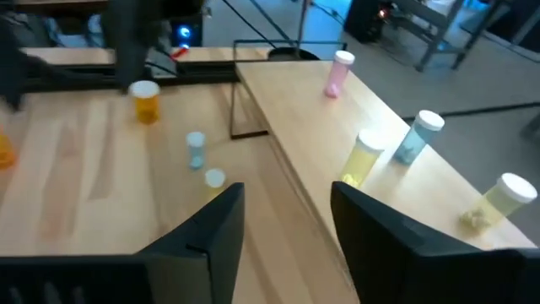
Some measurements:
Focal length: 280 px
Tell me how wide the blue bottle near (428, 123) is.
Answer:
2.2 cm
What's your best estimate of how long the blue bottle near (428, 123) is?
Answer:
6.5 cm
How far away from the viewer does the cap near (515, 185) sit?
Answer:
22.4 cm
